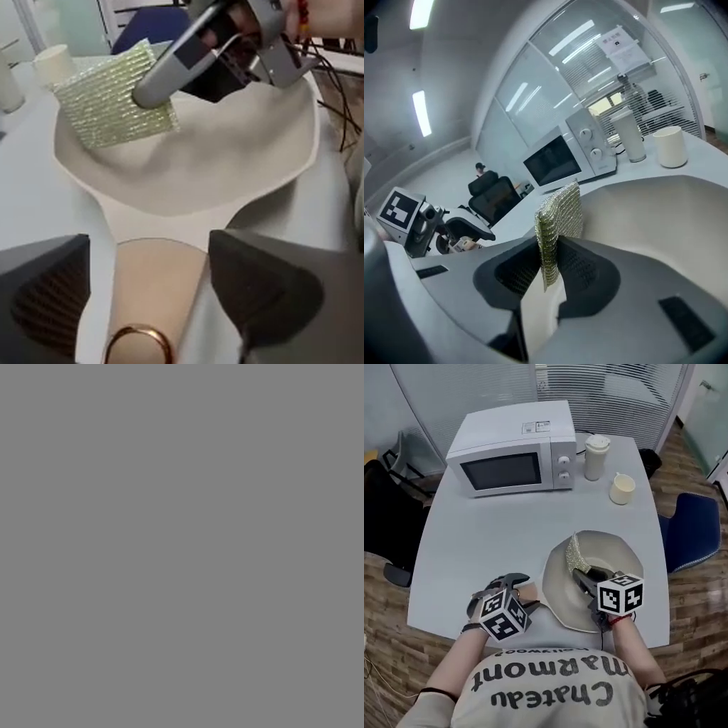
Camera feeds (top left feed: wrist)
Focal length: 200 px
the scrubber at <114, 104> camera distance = 6.8 inches
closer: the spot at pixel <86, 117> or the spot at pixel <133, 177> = the spot at pixel <86, 117>
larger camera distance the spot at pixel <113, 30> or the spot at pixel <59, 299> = the spot at pixel <113, 30>
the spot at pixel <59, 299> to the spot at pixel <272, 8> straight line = 8.7 inches
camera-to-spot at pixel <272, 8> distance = 4.4 inches
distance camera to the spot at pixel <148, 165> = 10.4 inches
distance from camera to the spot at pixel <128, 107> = 6.8 inches
